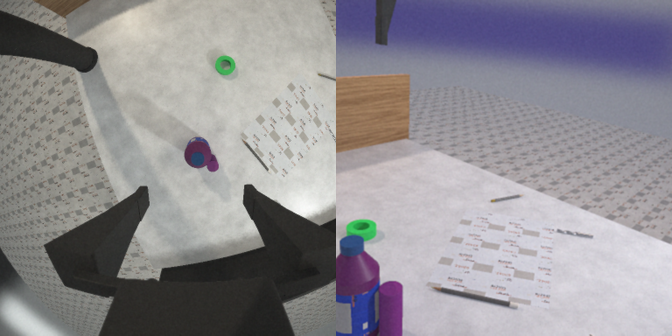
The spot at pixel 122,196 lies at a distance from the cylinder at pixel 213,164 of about 34.0 cm.
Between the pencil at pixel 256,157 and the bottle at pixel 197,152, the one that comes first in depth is the bottle.
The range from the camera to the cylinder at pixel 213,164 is 47.0 cm.
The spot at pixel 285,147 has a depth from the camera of 49.7 cm.
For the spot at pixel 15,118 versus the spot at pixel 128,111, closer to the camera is the spot at pixel 128,111.
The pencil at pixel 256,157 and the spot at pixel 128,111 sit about 41.7 cm from each other.
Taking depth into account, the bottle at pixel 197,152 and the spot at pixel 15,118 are 214.1 cm apart.
